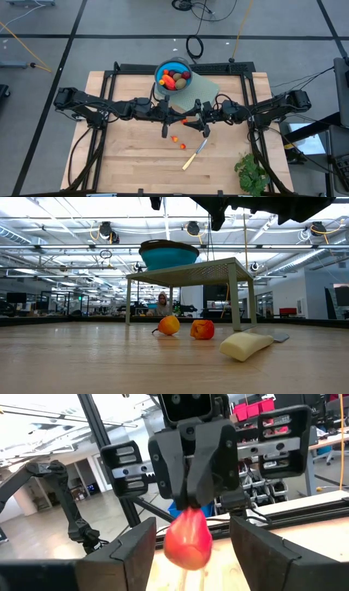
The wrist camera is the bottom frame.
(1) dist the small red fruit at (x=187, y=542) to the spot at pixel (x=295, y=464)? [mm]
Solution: 133
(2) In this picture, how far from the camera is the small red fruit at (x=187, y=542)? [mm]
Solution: 81
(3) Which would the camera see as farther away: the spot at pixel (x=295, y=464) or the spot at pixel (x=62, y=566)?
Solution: spot at pixel (x=295, y=464)
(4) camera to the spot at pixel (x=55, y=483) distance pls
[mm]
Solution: 732
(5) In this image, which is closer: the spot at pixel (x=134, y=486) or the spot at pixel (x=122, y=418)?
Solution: spot at pixel (x=134, y=486)
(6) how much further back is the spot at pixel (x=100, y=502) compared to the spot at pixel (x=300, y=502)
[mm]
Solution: 4565
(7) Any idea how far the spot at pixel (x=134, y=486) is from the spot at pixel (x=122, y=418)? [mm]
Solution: 5176
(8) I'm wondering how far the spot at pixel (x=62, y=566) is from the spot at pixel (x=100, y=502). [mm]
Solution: 5619
